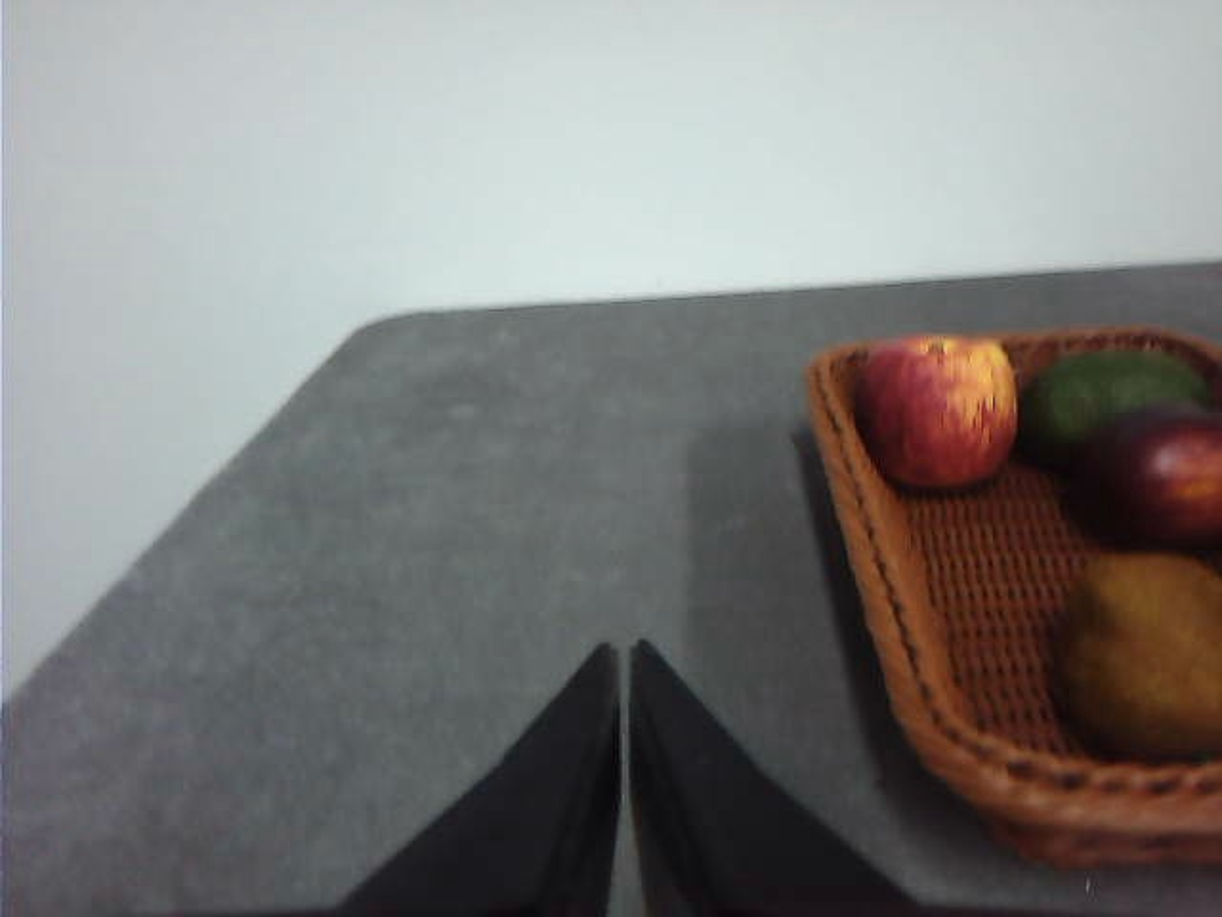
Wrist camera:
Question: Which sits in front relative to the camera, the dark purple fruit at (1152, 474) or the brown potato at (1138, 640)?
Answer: brown potato

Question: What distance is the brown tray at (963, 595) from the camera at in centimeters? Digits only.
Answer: 34.8

